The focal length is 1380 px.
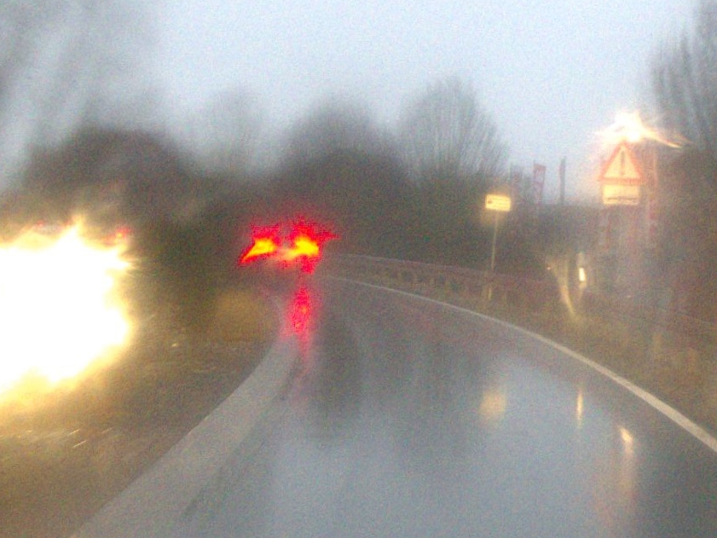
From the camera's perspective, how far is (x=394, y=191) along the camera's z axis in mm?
49462

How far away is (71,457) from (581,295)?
13.8 meters

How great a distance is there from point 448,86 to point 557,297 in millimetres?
28609

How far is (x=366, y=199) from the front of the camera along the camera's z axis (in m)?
60.0

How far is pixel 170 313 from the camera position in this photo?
15557 millimetres

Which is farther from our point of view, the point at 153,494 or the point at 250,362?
the point at 250,362

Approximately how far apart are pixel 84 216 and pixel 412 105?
41.9 meters

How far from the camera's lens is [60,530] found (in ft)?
22.1

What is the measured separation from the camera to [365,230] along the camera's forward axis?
60.7m

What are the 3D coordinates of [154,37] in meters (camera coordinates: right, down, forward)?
(-1.10, -1.20, 7.66)

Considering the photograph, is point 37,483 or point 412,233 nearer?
point 37,483

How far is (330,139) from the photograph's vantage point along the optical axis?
195 feet

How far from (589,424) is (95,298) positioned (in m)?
14.7

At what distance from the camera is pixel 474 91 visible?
49870mm

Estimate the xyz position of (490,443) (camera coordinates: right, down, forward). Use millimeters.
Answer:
(3138, 3962, 32724)

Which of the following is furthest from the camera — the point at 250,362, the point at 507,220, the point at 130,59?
the point at 507,220

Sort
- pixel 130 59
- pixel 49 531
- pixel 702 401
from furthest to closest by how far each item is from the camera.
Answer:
pixel 702 401
pixel 130 59
pixel 49 531

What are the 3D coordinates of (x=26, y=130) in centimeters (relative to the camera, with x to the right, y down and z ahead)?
(-169, -67, 725)

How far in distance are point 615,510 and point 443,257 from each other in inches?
1091

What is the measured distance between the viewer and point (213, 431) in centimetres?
1019

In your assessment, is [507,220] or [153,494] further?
[507,220]

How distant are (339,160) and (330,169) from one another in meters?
0.59

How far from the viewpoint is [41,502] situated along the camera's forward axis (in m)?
7.32
